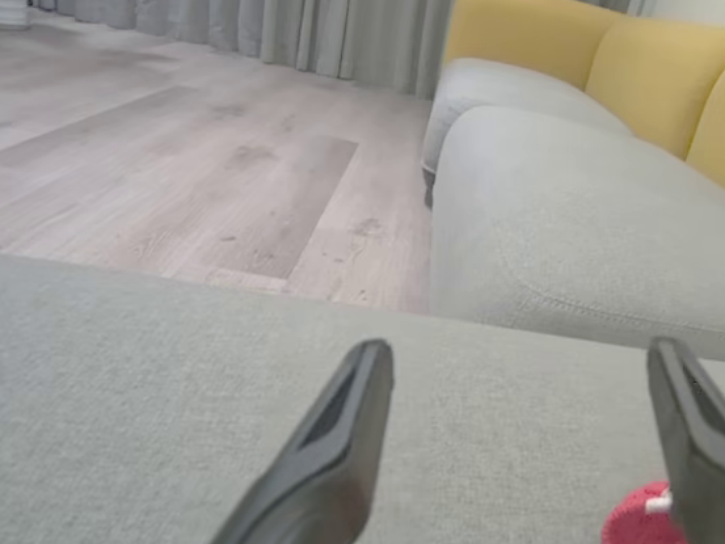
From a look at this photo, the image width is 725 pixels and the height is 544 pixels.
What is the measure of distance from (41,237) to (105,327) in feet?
3.377

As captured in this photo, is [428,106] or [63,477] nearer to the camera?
[63,477]

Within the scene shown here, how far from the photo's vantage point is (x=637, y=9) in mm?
3098

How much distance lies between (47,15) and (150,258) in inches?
108.44

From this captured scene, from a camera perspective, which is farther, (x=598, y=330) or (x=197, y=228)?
(x=197, y=228)

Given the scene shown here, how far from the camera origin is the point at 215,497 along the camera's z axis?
24.4 cm

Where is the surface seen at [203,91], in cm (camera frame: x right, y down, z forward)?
(-56.7, -66.8, 261.0)

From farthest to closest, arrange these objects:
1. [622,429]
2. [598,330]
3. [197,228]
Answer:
[197,228] → [598,330] → [622,429]

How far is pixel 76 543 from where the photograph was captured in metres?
0.222

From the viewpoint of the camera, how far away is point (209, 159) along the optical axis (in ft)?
6.130

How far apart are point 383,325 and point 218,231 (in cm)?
107.8

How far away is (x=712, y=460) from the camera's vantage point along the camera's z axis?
0.236 feet

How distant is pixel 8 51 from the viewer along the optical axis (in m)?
2.632

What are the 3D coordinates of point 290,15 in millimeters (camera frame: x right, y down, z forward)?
(-344, -1298, 3478)

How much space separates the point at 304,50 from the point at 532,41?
135.9 cm

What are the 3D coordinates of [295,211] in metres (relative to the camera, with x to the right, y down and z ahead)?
(-0.151, -0.142, 1.621)

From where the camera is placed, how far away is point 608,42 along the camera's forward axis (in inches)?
94.83

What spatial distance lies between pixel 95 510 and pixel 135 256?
108.5 centimetres

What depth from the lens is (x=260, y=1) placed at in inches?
136.73

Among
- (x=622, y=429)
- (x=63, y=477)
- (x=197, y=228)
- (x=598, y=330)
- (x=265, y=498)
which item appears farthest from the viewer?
(x=197, y=228)

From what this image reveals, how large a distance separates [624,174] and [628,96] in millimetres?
1226

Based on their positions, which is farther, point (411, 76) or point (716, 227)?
point (411, 76)

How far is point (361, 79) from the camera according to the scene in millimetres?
3571
